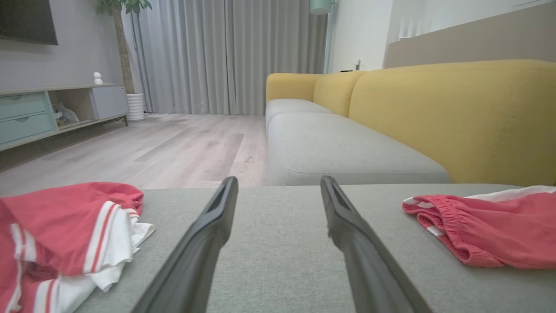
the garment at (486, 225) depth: 0.24 m.
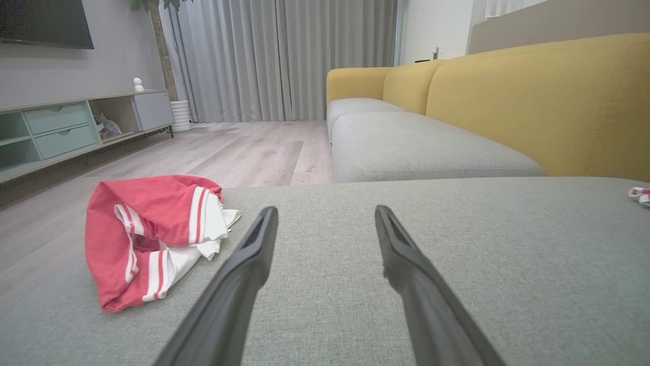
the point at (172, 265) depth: 0.25 m.
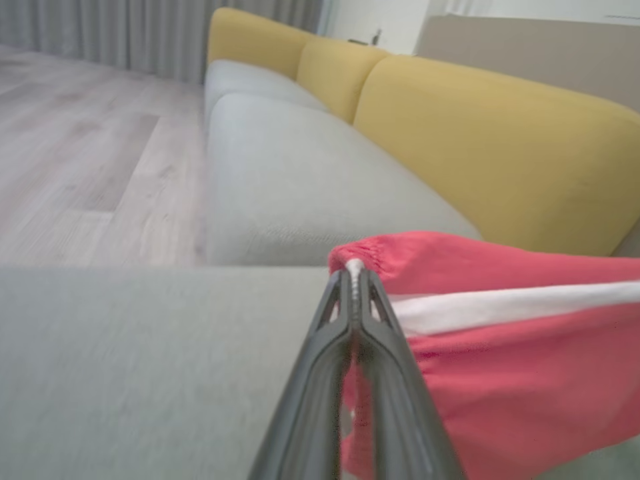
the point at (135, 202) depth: 1.16 m.
